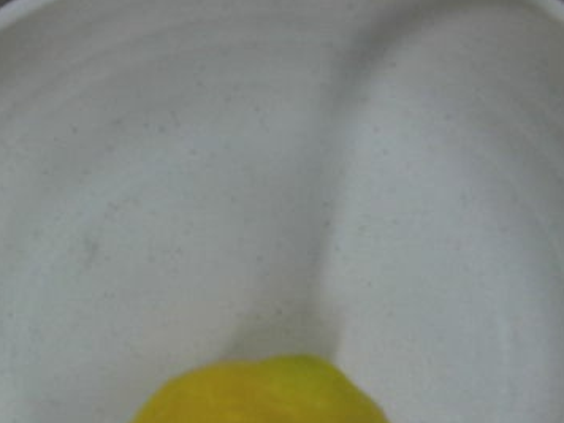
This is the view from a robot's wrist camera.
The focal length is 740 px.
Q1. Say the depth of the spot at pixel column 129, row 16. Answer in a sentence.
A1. The distance between the lens and the spot at pixel column 129, row 16 is 0.134 meters.

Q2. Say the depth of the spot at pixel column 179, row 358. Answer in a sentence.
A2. The distance between the lens and the spot at pixel column 179, row 358 is 0.171 meters.

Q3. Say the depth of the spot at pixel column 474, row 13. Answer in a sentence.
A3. The distance between the lens and the spot at pixel column 474, row 13 is 0.138 meters.

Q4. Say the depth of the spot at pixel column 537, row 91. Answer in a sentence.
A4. The distance between the lens and the spot at pixel column 537, row 91 is 0.148 meters.

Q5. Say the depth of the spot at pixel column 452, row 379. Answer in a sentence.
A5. The distance between the lens and the spot at pixel column 452, row 379 is 0.177 meters.

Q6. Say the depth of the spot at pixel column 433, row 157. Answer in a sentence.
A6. The distance between the lens and the spot at pixel column 433, row 157 is 0.160 meters.

